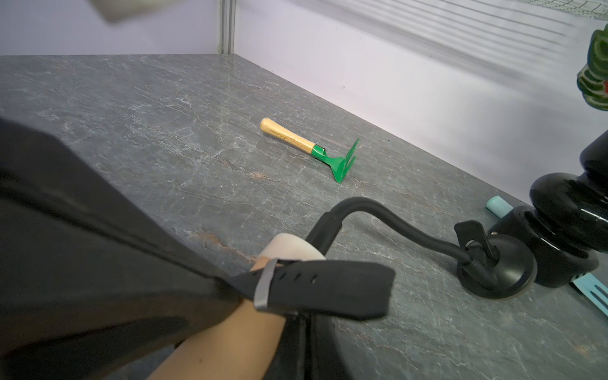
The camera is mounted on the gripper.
The side-to-side move that centers the gripper on the black vase is 294 mm to the right.
The axial distance from the jaws to the black vase is 150 mm.
